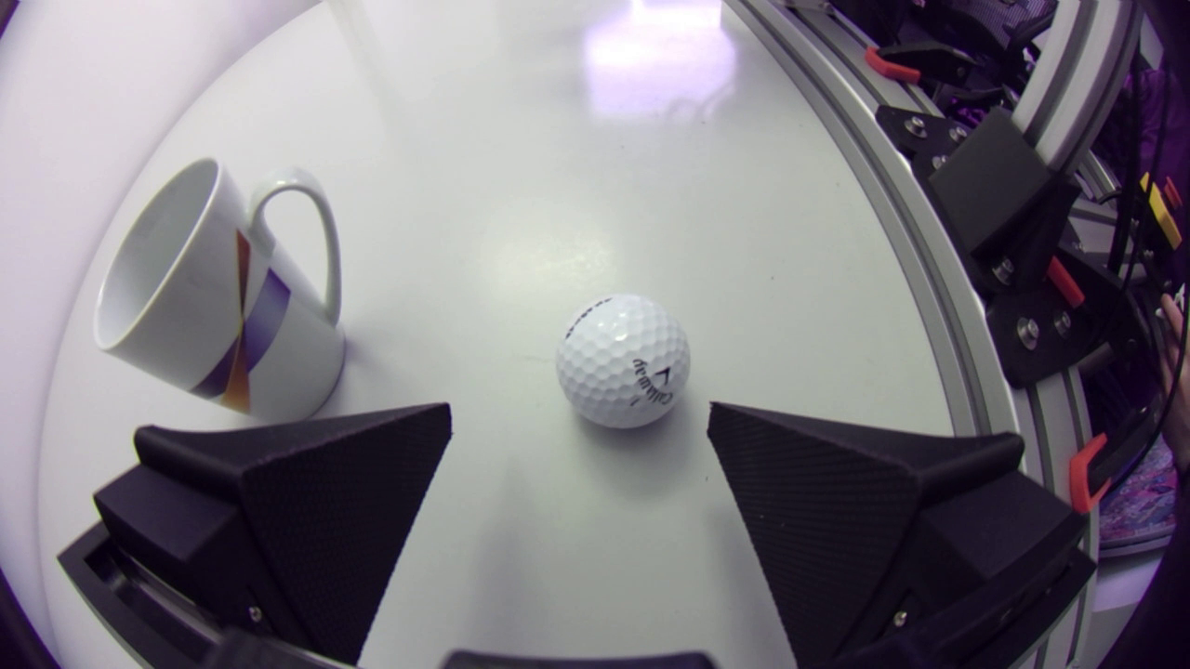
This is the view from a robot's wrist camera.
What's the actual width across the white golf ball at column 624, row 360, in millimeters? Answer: About 40 millimeters across.
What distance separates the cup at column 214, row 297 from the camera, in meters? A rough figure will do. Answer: Maybe 0.09 meters.
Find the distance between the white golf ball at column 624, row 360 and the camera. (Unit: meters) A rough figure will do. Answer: The white golf ball at column 624, row 360 sits about 0.12 meters away.
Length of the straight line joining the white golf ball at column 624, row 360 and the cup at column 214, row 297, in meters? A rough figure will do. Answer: Roughly 0.13 meters.
